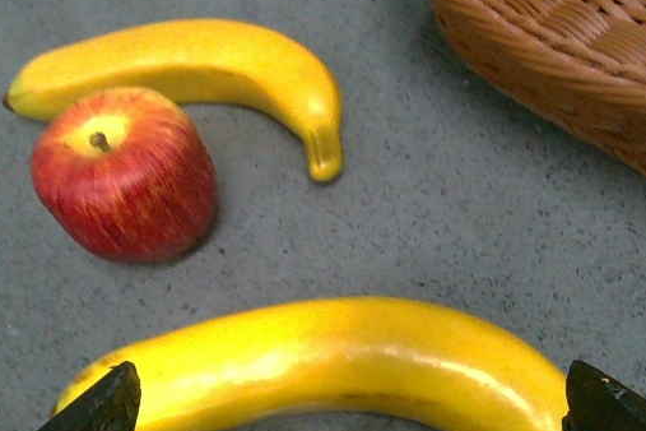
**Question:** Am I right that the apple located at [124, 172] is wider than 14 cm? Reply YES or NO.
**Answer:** NO.

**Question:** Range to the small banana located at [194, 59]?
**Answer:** 26.4 cm.

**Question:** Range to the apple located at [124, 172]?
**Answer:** 18.4 cm.

